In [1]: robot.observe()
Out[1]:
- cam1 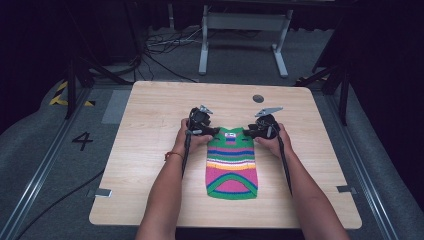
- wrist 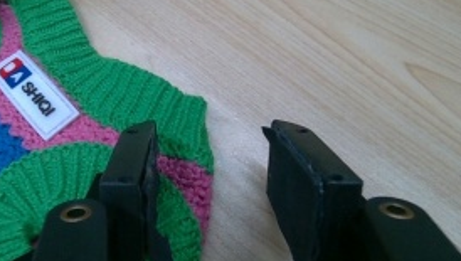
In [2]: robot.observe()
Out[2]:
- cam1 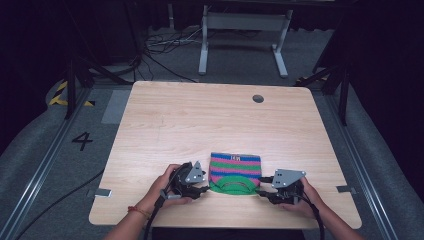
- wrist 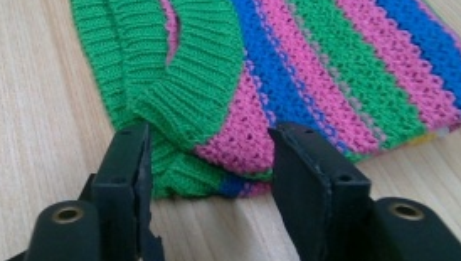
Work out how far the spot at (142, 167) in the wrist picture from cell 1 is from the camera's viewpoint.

The distance from the camera to the spot at (142, 167) in the wrist picture from cell 1 is 2.8 inches.

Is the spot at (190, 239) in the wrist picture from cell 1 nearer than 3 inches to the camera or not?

No

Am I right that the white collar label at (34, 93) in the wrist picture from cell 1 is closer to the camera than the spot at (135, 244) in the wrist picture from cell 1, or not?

No

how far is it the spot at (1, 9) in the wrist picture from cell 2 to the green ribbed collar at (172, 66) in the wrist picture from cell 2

The distance of the spot at (1, 9) in the wrist picture from cell 2 from the green ribbed collar at (172, 66) in the wrist picture from cell 2 is about 2.9 inches.

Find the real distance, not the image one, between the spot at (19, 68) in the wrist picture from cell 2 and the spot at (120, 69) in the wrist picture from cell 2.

The direct distance between the spot at (19, 68) in the wrist picture from cell 2 and the spot at (120, 69) in the wrist picture from cell 2 works out to 1.4 inches.

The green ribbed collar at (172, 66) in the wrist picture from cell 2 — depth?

Along the camera's viewing axis, the green ribbed collar at (172, 66) in the wrist picture from cell 2 is 4.9 inches out.

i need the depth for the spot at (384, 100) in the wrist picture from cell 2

The spot at (384, 100) in the wrist picture from cell 2 lies at roughly 5.2 inches from the camera.

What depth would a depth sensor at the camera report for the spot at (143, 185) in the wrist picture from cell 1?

The spot at (143, 185) in the wrist picture from cell 1 lies at roughly 2.7 inches from the camera.

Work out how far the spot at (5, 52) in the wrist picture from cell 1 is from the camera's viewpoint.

The distance between the lens and the spot at (5, 52) in the wrist picture from cell 1 is 5.0 inches.

